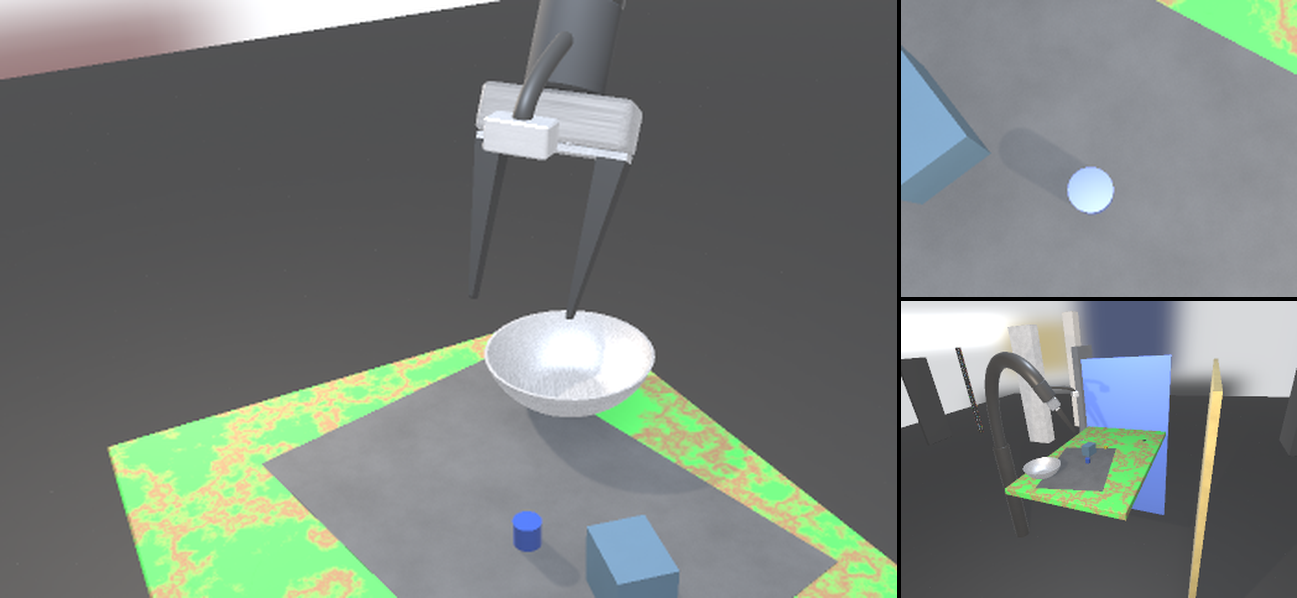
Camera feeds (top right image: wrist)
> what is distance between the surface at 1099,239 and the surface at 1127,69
9.8 cm.
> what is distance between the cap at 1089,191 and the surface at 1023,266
5.9 cm.
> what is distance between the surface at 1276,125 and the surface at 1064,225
13.3 cm.
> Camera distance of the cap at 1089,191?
30.0 cm.
